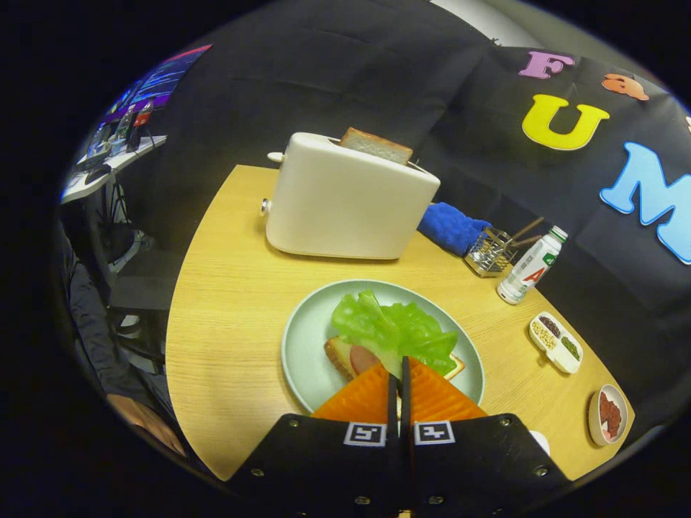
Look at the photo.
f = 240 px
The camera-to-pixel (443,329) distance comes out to 25.0 centimetres.
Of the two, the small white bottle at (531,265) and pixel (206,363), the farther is the small white bottle at (531,265).
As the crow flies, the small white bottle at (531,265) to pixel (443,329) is 27.9 centimetres.
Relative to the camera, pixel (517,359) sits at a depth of 25.8 centimetres.
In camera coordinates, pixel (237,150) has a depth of 72.6 centimetres.
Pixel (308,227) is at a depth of 29.8 centimetres.
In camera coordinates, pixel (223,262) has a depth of 26.5 centimetres.
